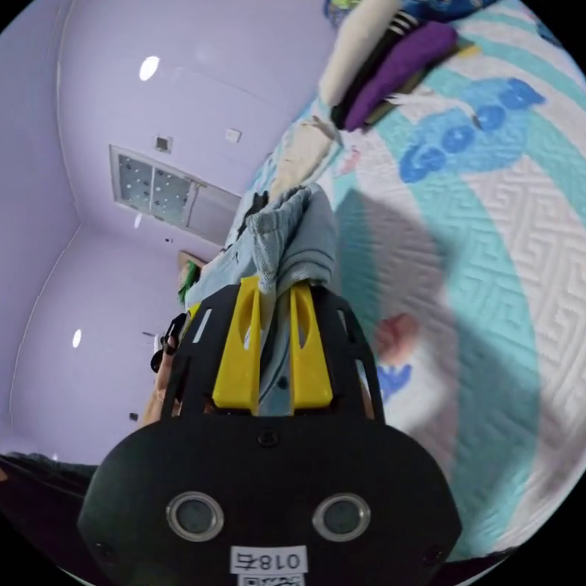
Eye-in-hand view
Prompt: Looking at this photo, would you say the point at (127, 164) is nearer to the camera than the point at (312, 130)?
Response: no

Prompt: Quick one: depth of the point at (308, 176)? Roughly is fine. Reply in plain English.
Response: Its depth is about 0.5 m.

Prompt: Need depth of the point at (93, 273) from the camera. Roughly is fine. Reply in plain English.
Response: Depth: 1.9 m.

